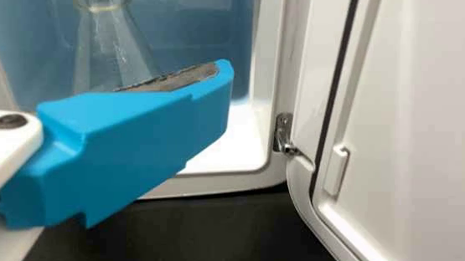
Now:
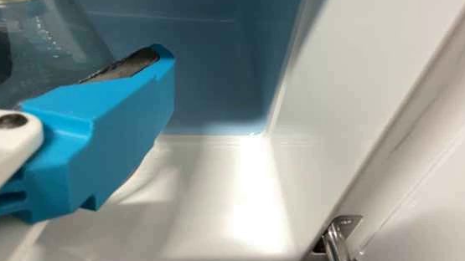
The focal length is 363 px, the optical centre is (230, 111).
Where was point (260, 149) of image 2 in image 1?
[246, 112]
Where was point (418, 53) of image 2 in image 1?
[281, 5]
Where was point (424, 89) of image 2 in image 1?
[288, 21]
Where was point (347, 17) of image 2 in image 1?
[267, 5]
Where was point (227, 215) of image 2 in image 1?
[224, 145]
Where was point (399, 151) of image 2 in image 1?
[292, 60]
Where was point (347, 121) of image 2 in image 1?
[272, 56]
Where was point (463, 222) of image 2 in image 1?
[317, 80]
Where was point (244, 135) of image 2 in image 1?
[235, 106]
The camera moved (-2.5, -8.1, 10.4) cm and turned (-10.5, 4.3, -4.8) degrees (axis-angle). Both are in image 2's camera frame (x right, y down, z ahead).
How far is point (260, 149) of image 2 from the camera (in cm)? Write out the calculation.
Match in image 1: (246, 112)
Lens distortion: small
With the camera's turn undone = (246, 112) rotated by (10.5, -4.3, 4.8) degrees = (221, 45)
Parallax in y = 45 − 149 = -104 px
Pixels from centre = 45 − 111 = -66 px
Depth = (focal length × move down − pixels from centre × move ahead) ÷ parallax = (363 × (-8.1) − (-66) × 10.4) ÷ (-104) = (-2940.3 − (-686.4)) ÷ (-104) = -2253.9 ÷ (-104) = 21.7 cm
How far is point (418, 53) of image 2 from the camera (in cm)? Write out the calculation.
Match in image 1: (281, 5)
Lens distortion: small
With the camera's turn undone = (281, 5) rotated by (10.5, -4.3, 4.8) degrees = (268, -67)
Parallax in x = 268 − 418 = -150 px
Pixels from centre = 268 − 230 = 38 px
Depth = (focal length × move right − pixels from centre × move ahead) ÷ parallax = (363 × (-2.5) − 38 × 10.4) ÷ (-150) = (-907.5 − 395.2) ÷ (-150) = -1302.7 ÷ (-150) = 8.7 cm
